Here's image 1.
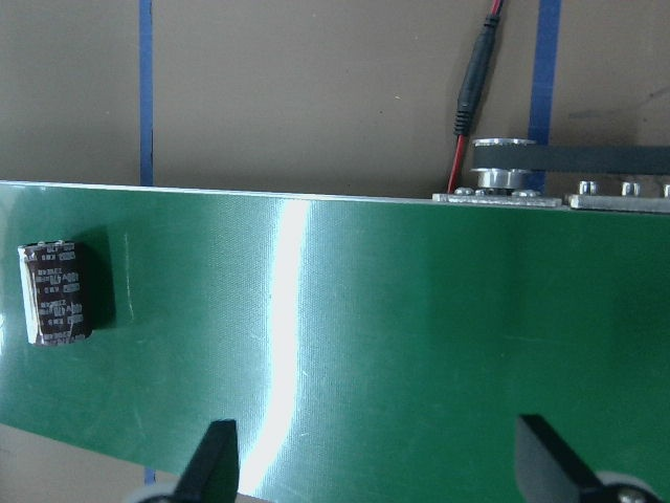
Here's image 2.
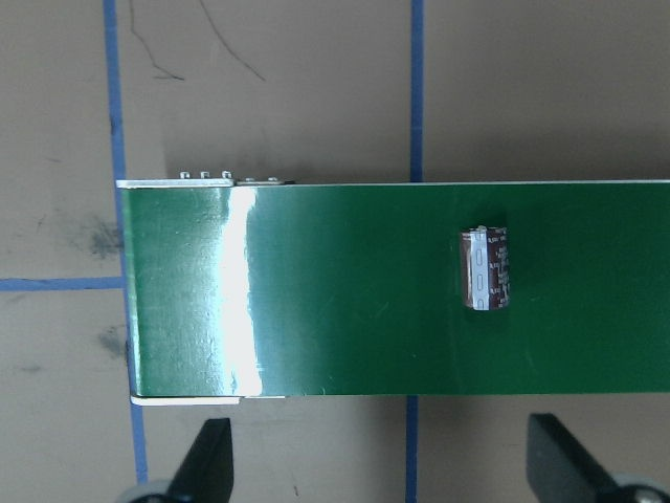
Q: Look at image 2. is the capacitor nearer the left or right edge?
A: right
